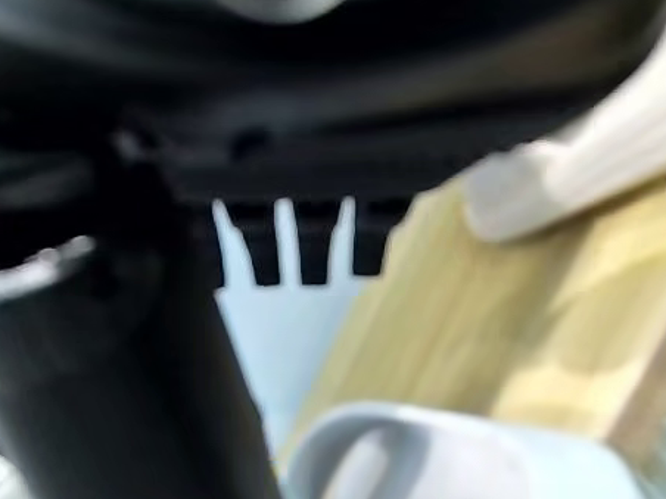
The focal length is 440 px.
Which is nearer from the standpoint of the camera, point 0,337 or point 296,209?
point 0,337

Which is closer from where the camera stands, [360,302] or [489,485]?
[489,485]

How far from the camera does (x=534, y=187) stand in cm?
21.0

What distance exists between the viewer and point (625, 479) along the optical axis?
11.5 centimetres

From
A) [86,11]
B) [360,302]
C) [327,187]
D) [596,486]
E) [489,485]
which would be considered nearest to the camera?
[86,11]

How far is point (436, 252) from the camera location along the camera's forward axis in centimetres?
37.5

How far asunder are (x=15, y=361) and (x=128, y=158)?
0.108 feet

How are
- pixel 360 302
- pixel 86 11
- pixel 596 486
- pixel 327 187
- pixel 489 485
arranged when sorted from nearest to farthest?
pixel 86 11
pixel 327 187
pixel 596 486
pixel 489 485
pixel 360 302

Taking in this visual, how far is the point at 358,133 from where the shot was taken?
2.44 inches

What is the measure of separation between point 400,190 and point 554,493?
92 mm

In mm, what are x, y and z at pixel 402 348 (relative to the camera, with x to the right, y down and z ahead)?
(58, 84, 371)

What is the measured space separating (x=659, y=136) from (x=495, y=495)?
125 millimetres

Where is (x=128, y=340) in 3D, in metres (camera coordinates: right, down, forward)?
(-0.030, 0.014, 0.063)

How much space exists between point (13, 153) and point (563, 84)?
0.072 meters

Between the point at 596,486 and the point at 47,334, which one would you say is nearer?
the point at 47,334

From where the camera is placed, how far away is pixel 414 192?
0.251 feet

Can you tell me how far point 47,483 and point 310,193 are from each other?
6.4 cm

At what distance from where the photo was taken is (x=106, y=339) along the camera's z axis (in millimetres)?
61

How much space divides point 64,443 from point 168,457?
0.016m

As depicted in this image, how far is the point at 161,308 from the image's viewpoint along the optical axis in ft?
0.215

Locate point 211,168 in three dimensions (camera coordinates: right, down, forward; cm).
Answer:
(-1.8, -1.2, 6.6)

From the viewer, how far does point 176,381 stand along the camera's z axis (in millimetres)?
69

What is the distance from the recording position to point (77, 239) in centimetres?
6.3
